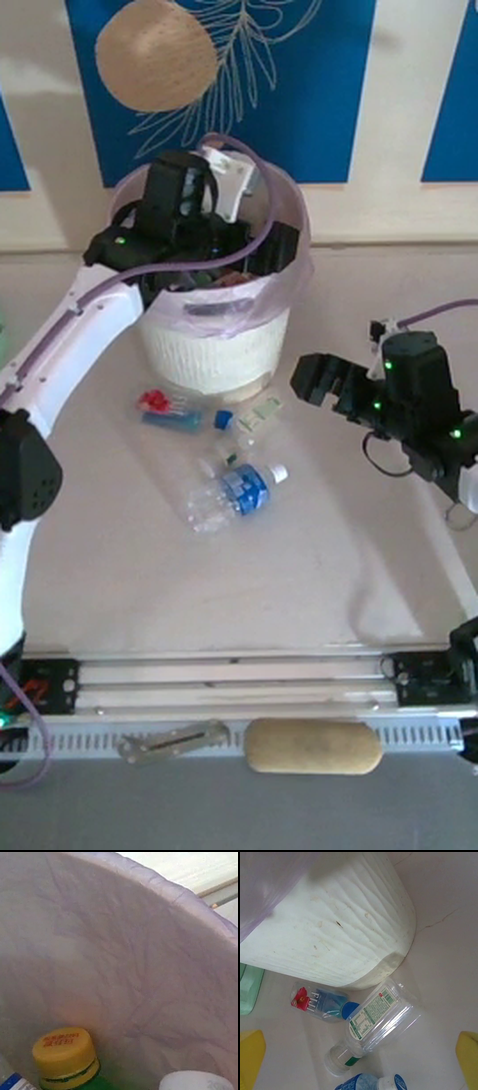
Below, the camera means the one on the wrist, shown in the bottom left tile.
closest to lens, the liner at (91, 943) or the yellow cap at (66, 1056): liner
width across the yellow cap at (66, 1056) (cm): 3
